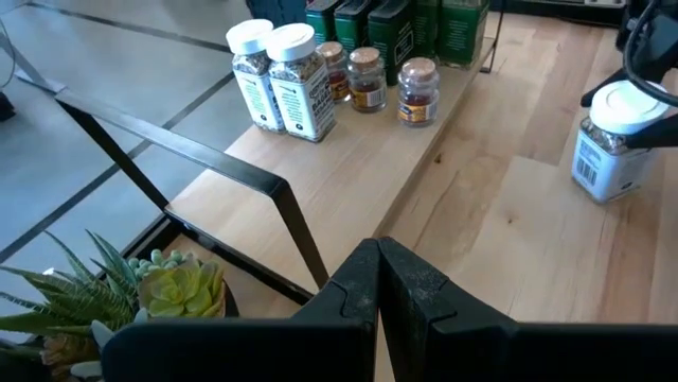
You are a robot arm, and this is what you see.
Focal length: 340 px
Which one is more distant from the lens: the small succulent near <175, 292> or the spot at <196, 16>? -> The spot at <196, 16>.
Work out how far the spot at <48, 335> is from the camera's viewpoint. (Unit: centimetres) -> 20.5 cm.
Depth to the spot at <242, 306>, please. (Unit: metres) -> 0.307 m.
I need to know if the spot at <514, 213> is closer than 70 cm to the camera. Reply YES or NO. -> YES.
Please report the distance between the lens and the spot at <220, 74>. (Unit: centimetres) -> 228.2 cm.
